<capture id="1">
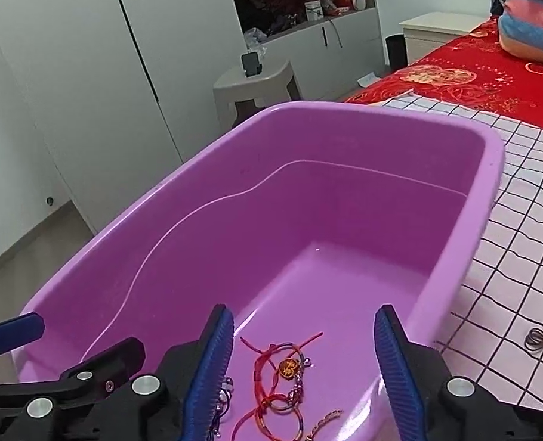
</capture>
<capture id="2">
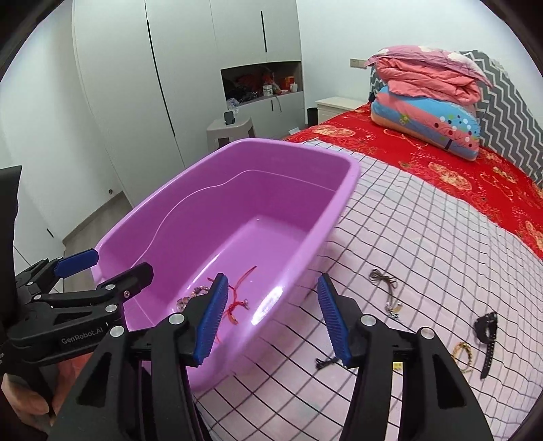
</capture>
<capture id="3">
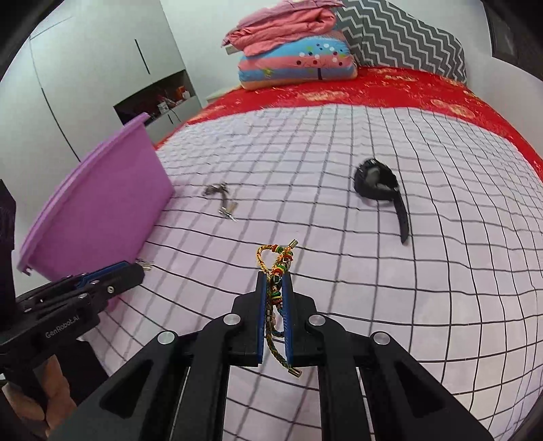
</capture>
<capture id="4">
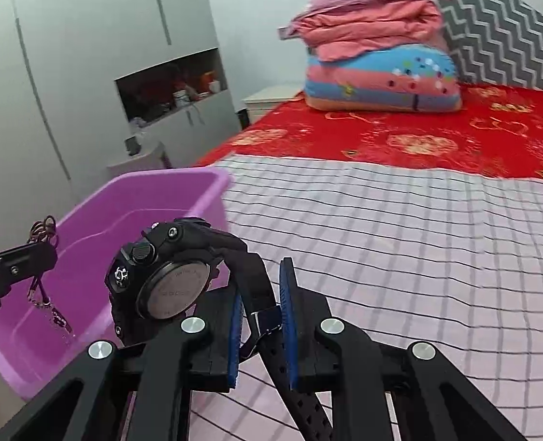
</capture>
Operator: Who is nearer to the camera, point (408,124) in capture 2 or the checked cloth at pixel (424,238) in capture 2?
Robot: Between point (408,124) in capture 2 and the checked cloth at pixel (424,238) in capture 2, the lens is nearest to the checked cloth at pixel (424,238) in capture 2.
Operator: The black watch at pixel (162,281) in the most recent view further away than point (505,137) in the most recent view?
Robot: No.
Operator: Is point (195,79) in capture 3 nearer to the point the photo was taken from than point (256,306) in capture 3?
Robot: No.
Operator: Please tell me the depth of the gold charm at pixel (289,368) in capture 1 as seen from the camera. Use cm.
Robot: The depth of the gold charm at pixel (289,368) in capture 1 is 33.6 centimeters.
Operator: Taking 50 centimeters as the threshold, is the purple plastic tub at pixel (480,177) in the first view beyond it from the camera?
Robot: No.
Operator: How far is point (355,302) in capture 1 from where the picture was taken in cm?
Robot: The estimated depth of point (355,302) in capture 1 from the camera is 38.4 centimeters.
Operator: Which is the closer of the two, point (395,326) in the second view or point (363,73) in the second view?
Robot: Of point (395,326) in the second view and point (363,73) in the second view, the lower depth value goes to point (395,326) in the second view.
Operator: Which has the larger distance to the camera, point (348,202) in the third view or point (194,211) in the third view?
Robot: Between point (348,202) in the third view and point (194,211) in the third view, the one lying at greater depth is point (194,211) in the third view.
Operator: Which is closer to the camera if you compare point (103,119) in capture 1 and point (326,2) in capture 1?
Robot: Depth-wise, of point (103,119) in capture 1 and point (326,2) in capture 1, the nearer is point (103,119) in capture 1.
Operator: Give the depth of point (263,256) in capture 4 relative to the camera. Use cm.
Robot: The z-distance from the camera to point (263,256) in capture 4 is 51.2 centimeters.
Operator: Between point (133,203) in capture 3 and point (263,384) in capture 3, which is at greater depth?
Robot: When point (133,203) in capture 3 and point (263,384) in capture 3 are compared by camera distance, the farther is point (133,203) in capture 3.
